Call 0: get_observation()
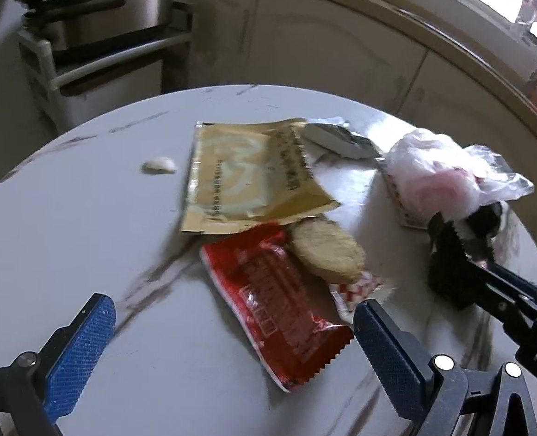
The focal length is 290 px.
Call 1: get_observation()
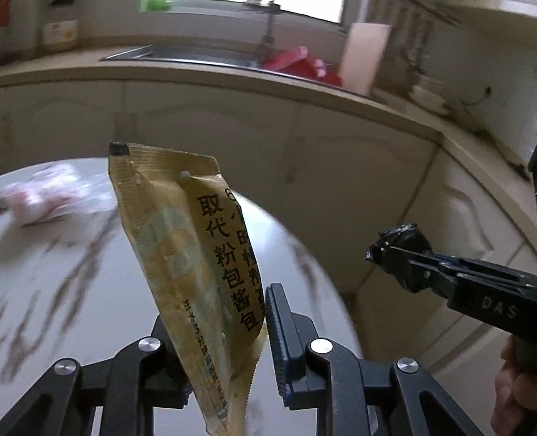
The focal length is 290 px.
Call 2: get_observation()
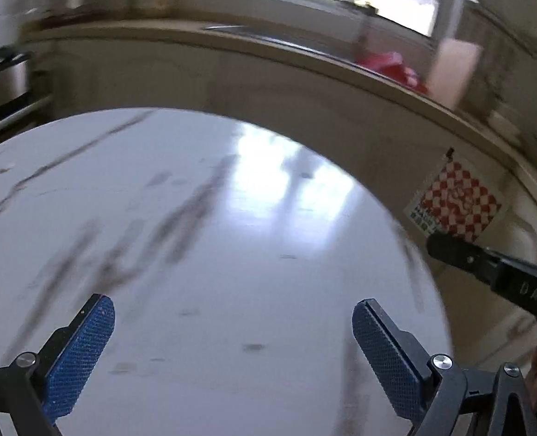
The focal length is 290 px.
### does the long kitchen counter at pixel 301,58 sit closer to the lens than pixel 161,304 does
No

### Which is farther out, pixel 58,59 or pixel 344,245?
Pixel 58,59

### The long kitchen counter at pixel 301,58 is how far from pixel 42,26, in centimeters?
98.4 cm

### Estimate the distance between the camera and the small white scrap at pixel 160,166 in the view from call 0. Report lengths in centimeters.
17.1 cm

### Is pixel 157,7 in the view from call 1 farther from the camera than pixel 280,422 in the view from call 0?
Yes

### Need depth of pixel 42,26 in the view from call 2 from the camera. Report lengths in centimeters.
69.7 cm

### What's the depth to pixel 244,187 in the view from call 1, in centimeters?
80.1 cm

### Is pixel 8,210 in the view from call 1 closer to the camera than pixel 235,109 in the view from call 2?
Yes

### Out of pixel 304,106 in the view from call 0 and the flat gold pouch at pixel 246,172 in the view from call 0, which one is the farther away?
Pixel 304,106 in the view from call 0

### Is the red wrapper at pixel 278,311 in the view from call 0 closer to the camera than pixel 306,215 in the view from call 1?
Yes

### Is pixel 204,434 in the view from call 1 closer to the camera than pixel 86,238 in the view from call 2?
Yes

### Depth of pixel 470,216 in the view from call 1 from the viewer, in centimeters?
59.3 cm

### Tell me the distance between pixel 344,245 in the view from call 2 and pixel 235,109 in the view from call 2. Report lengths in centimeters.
54.4 cm

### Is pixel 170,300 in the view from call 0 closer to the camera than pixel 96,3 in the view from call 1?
Yes

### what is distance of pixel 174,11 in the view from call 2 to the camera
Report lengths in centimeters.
101.5 cm

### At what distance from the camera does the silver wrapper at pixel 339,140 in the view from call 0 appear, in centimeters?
20.9 cm

